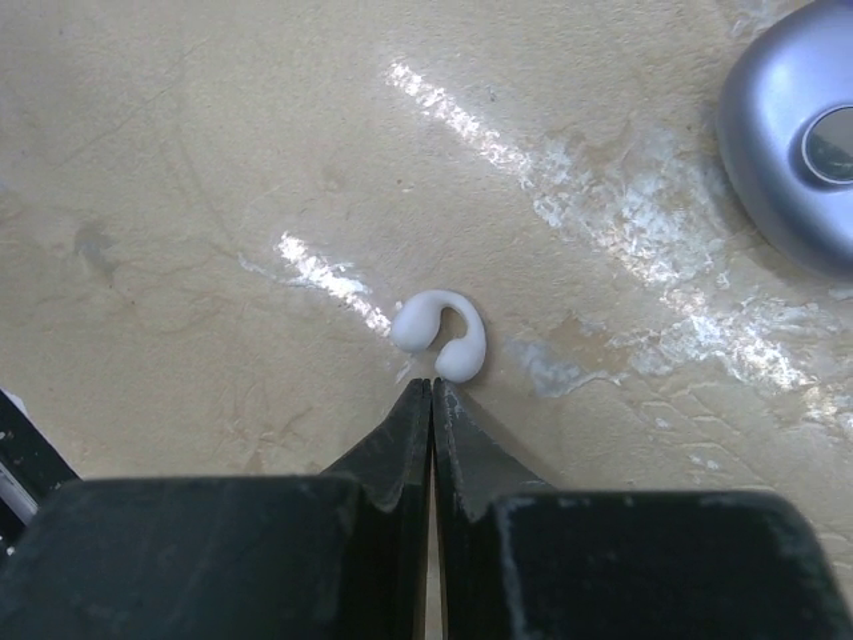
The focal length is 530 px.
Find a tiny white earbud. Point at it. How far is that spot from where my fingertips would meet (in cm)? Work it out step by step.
Where the fingertips would meet: at (432, 391), depth ≈ 14.9 cm
Tiny white earbud: at (416, 326), depth ≈ 15.0 cm
Ahead = object depth - fingertip depth = 15.0 - 14.9 = 0.1 cm
Right of the fingertips ≈ -0.4 cm
Down from the fingertips ≈ -1.9 cm
Total distance = sqrt(ahead^2 + right^2 + down^2) = sqrt(0.1^2 + (-0.4)^2 + (-1.9)^2) = 1.9 cm
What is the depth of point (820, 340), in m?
0.131
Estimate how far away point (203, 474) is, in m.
0.177
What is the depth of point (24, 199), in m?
0.191
